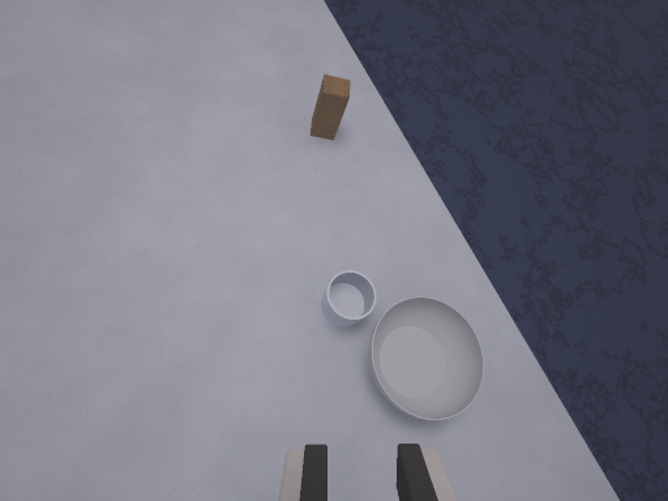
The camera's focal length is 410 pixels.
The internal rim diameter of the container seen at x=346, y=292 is 4.2 cm.
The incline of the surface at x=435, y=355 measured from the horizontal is 1°.
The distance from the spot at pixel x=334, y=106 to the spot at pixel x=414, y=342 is 25.1 cm.
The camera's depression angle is 63°.
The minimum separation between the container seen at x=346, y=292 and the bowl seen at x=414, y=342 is 0.9 cm.
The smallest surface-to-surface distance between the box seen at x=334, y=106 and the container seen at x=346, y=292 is 17.1 cm.
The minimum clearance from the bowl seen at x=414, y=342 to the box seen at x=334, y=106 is 20.4 cm.
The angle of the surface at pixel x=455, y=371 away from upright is 41°.
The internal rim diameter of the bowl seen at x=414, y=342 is 10.4 cm.
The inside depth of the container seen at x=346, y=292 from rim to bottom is 2.7 cm.
